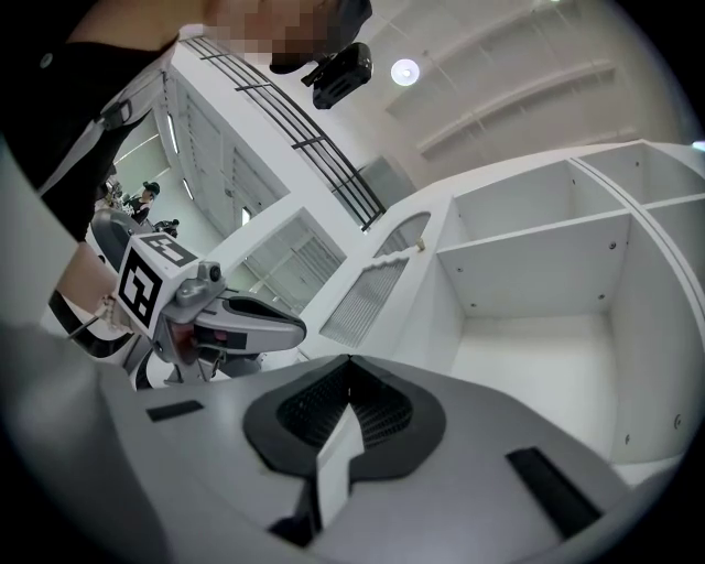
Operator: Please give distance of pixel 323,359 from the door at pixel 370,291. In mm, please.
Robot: roughly 309 mm
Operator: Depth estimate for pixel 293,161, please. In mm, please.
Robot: roughly 1683 mm
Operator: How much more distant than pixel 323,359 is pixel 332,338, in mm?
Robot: roughly 252 mm
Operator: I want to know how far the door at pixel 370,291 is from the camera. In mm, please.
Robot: roughly 400 mm
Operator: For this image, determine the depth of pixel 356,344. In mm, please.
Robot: roughly 284 mm
